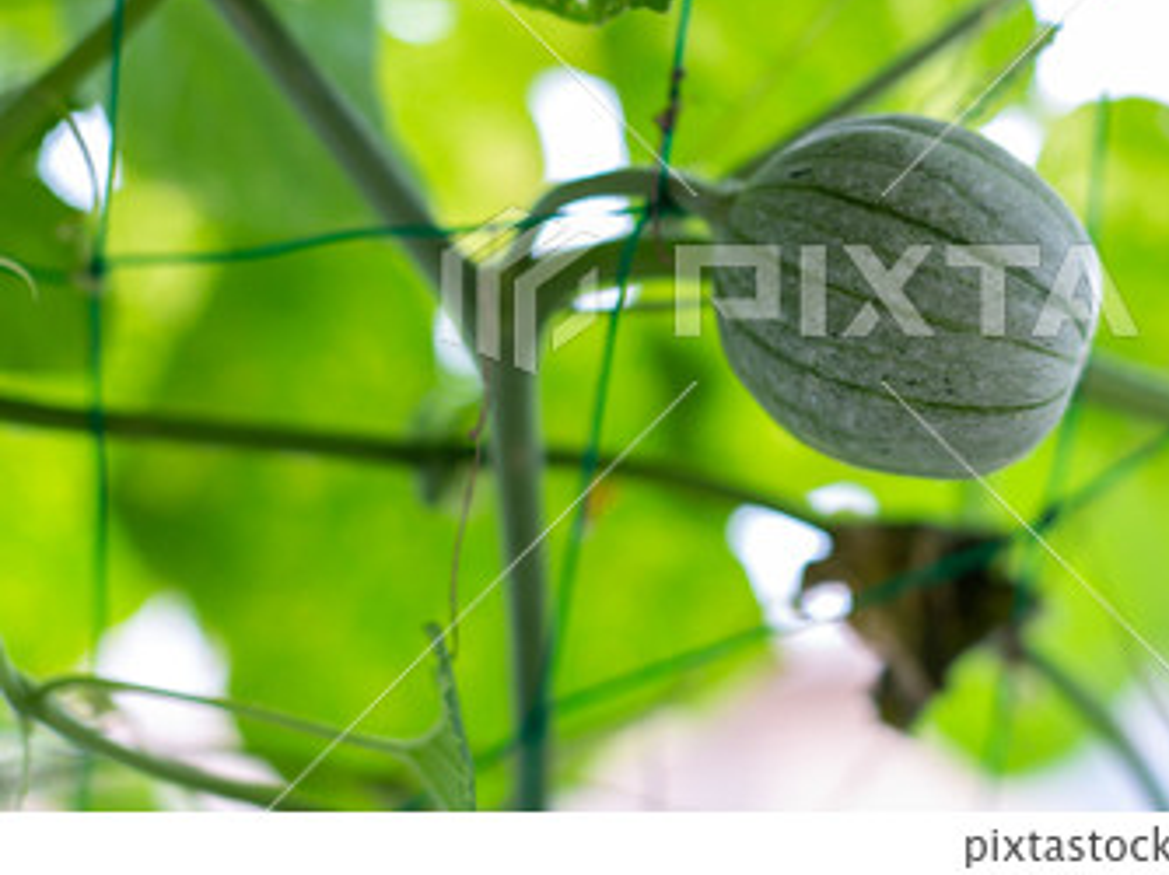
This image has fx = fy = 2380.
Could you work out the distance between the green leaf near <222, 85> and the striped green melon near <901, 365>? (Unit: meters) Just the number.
0.211
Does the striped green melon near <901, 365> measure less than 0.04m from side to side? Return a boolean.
false
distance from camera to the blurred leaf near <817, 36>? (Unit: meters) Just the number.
0.580
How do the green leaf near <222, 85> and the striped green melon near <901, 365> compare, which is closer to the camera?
striped green melon
